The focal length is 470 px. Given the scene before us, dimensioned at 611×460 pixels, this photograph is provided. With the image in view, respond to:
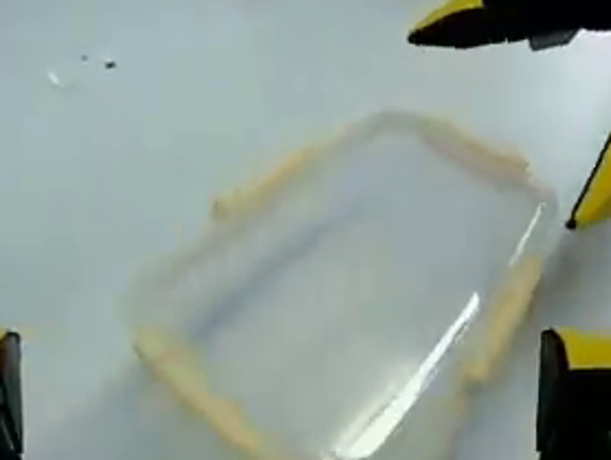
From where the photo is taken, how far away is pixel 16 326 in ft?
0.692

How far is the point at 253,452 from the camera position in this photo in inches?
4.91

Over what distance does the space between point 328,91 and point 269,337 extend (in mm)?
233

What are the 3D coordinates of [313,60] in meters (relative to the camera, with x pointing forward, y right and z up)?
(0.416, 0.007, 0.157)

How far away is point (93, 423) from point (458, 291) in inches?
7.79

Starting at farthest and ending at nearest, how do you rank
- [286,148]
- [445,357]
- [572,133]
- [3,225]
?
[572,133]
[286,148]
[3,225]
[445,357]

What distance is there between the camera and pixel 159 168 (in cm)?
30.3

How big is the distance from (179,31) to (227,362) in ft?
1.201

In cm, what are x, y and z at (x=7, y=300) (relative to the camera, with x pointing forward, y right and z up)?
(22.0, -16.2, -4.8)

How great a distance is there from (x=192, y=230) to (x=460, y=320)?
6.25 inches

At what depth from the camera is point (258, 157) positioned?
0.317 metres

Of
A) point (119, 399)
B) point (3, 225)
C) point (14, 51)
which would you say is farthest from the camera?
point (14, 51)

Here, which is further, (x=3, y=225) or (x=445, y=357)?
(x=3, y=225)

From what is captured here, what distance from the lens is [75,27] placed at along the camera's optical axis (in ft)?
1.462

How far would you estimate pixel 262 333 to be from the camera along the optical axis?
0.228 meters

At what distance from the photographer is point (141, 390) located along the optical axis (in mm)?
201

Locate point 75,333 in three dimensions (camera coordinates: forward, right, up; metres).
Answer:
(0.215, -0.115, -0.058)

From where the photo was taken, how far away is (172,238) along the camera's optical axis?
26.4cm

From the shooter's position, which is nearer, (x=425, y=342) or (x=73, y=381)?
(x=73, y=381)

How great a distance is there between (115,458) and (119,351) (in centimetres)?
5.7

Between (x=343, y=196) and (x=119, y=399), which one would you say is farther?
(x=343, y=196)

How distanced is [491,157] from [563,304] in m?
0.102

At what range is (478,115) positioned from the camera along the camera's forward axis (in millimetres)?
371
